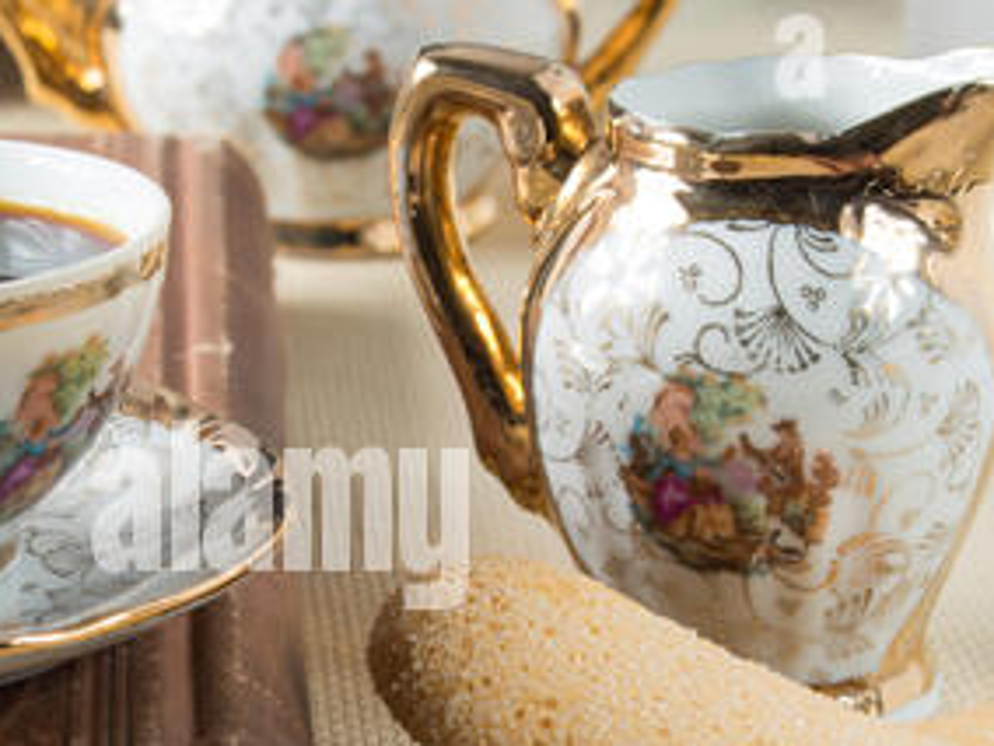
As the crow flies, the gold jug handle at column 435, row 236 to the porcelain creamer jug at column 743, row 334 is 6.6cm.
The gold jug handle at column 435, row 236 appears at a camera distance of 55.0cm.
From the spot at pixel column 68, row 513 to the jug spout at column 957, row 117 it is 14.0cm.
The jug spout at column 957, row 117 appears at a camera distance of 49.9cm.
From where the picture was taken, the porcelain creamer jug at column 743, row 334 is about 50.2cm away.
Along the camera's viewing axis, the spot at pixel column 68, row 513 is 50.9cm out.
